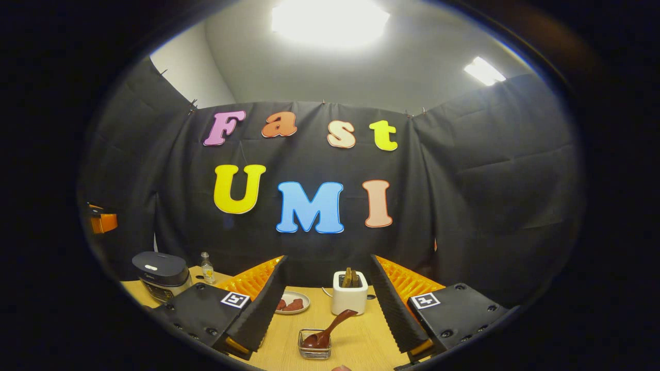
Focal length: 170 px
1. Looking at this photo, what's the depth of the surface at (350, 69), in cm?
185.0 cm
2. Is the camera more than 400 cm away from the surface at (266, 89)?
no
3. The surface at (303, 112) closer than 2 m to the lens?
yes
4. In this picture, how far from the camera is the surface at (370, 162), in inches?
41.6 in
